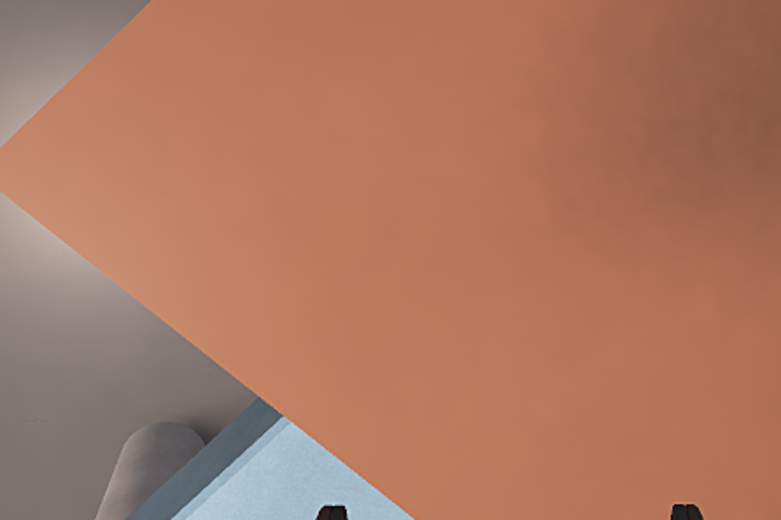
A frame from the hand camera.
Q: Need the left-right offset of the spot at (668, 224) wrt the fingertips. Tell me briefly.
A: 4.4 cm to the right.
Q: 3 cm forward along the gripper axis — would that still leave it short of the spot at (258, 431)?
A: yes
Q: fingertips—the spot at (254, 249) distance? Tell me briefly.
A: Approximately 9.2 cm.
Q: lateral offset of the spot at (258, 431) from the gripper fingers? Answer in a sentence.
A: I'd say 6.5 cm to the left.
